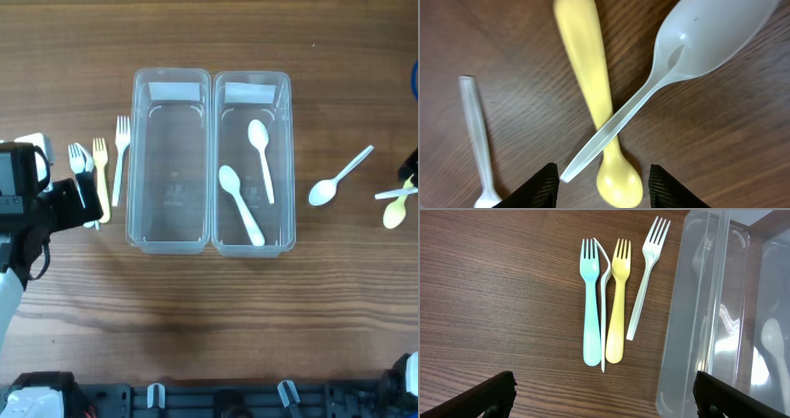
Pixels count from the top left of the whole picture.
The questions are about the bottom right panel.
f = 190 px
The axial distance from the jaws to the white fork at pixel [646, 273] is 181 millimetres.
Counting only the direction the gripper points, the yellow fork at pixel [618, 302] is ahead of the jaw tips by 153 millimetres.
To center the white fork at pixel [646, 273] on the tool axis, the gripper moves 56 millimetres right and 10 millimetres up.
For the fingers to line up with the blue fork at pixel [590, 309], the hand should shift 18 millimetres left.
